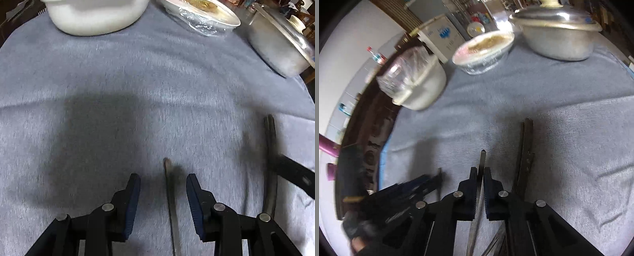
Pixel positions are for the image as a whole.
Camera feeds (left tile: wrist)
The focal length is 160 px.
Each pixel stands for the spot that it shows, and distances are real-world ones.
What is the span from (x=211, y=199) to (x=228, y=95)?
152 mm

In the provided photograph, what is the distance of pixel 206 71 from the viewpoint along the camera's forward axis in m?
0.196

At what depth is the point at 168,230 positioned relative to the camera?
0.374 ft

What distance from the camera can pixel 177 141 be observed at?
0.148m

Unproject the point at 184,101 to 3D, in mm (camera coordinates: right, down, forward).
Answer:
(30, -28, 167)

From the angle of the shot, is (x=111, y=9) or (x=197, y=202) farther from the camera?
(x=111, y=9)

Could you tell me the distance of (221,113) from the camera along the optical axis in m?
0.174

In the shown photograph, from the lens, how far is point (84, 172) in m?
0.118

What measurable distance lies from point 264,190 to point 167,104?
0.157 m

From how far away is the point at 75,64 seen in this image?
0.514 ft

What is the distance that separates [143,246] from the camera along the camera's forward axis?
0.104 meters

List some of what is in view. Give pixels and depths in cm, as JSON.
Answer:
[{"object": "loose chopstick", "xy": [170, 205], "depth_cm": 12.3}]

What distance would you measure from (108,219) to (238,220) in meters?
0.065

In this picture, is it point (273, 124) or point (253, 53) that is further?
point (253, 53)

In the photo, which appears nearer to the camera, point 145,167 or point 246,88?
point 145,167

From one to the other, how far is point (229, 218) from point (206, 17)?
29.4 cm

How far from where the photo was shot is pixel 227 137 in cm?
16.3

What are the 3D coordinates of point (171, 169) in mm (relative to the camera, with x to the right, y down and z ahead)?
(12, 37, 136)
